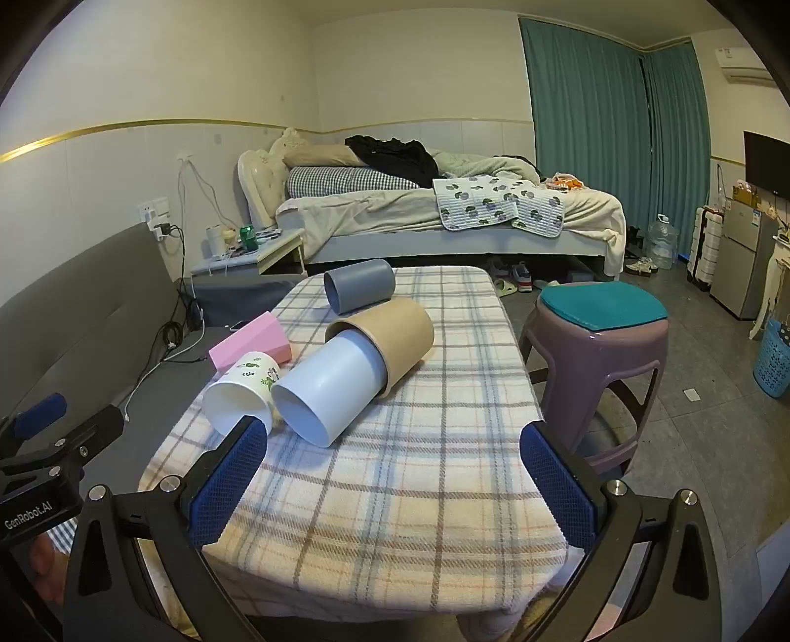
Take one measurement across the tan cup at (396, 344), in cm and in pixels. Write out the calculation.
Physical span: about 7.8 cm
Opposite edges: (363, 310), (415, 364)
Span in pixels = sqrt((415 - 363)^2 + (364 - 310)^2) = 75 px
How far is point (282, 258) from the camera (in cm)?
139.2
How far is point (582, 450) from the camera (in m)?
0.724
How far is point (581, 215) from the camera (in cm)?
128.2
